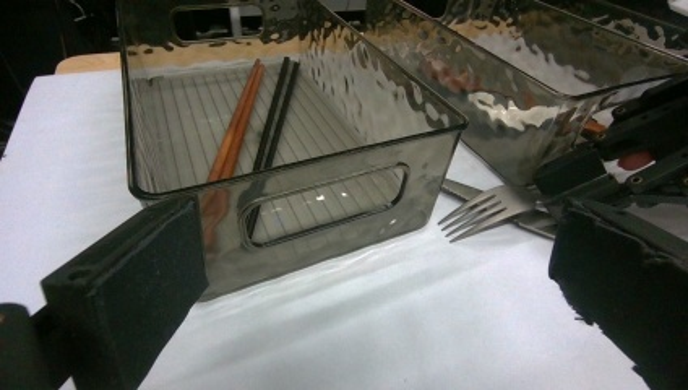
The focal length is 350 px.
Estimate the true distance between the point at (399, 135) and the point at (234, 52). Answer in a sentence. I'd say 21.9 cm.
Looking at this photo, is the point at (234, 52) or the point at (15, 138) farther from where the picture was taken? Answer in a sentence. The more distant is the point at (234, 52).
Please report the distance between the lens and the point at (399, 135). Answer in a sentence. It's roughly 23.8 cm from the lens.
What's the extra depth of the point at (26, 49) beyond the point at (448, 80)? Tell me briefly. Close to 76.7 cm.
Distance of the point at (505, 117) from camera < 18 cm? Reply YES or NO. NO.
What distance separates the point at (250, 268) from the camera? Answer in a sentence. It's roughly 17.7 cm from the lens.
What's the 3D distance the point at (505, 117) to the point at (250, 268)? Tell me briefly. Around 19.9 cm.
